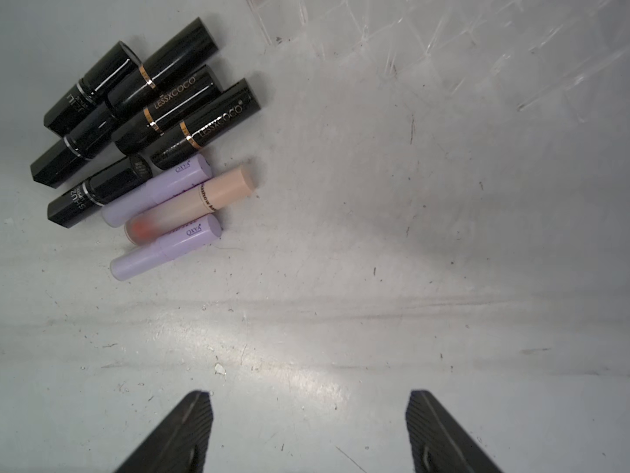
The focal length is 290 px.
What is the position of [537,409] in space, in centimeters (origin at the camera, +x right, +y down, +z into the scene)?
(13.8, 10.0, 18.4)

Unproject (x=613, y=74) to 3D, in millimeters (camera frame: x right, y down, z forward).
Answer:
(170, -86, 172)

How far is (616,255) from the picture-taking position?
175mm

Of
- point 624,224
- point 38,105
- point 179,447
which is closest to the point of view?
point 179,447

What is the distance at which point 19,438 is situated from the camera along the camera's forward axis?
9.29 inches

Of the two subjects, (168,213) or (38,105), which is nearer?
(168,213)

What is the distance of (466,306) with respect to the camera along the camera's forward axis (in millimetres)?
187

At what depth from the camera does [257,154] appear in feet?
0.661

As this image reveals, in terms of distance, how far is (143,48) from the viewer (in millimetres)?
210

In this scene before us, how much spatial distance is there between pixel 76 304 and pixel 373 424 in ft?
0.786

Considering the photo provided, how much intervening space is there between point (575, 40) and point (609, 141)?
0.191 ft

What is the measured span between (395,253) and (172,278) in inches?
6.32

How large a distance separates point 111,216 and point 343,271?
0.551 ft

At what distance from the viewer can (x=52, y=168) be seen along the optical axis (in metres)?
0.205

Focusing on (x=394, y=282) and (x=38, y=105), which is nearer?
(x=394, y=282)

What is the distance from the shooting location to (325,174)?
195 mm

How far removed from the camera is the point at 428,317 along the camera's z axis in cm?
19.0

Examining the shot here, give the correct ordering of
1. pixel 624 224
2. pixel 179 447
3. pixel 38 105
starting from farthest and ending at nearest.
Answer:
pixel 38 105 > pixel 624 224 > pixel 179 447

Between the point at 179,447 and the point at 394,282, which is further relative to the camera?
the point at 394,282

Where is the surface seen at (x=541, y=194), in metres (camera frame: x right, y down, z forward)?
(0.136, -0.023, 0.179)

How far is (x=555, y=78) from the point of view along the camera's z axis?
175 mm

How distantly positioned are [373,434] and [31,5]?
38.9 centimetres
